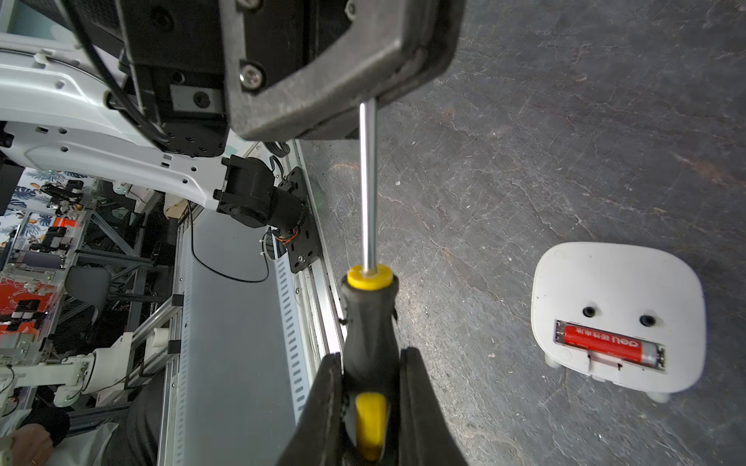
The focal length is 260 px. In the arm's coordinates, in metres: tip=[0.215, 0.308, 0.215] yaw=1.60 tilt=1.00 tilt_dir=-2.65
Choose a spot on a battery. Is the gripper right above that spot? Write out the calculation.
Battery: at (606, 343)
Where the gripper would land: (491, 353)
Error right in the image ≈ 0.084 m
Error up in the image ≈ 0.011 m
Image right, in the arm's axes = (cos(yaw), sin(yaw)) = (cos(1.60), sin(1.60)) = (-0.029, 1.000)
Image up, in the arm's axes = (-sin(yaw), cos(yaw)) = (-1.000, -0.029)
Move = error right × image right + error up × image up = 0.084 × (-0.029, 1.000) + 0.011 × (-1.000, -0.029) = (-0.013, 0.084) m
New position = tip + move = (0.215, 0.308) + (-0.013, 0.084) = (0.202, 0.392) m
Distance to move = √((-0.013)² + 0.084²) = 0.085 m
Lined up (within 0.02 m)? 0.085 ≥ 0.02, so no
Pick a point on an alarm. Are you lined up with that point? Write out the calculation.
Alarm: at (617, 319)
Where the gripper would land: (491, 353)
Error right in the image ≈ 0.094 m
Error up in the image ≈ 0.025 m
Image right, in the arm's axes = (cos(yaw), sin(yaw)) = (cos(1.60), sin(1.60)) = (-0.029, 1.000)
Image up, in the arm's axes = (-sin(yaw), cos(yaw)) = (-1.000, -0.029)
Move = error right × image right + error up × image up = 0.094 × (-0.029, 1.000) + 0.025 × (-1.000, -0.029) = (-0.028, 0.093) m
New position = tip + move = (0.215, 0.308) + (-0.028, 0.093) = (0.187, 0.401) m
Distance to move = √((-0.028)² + 0.093²) = 0.097 m
Lined up (within 0.02 m)? 0.097 ≥ 0.02, so no
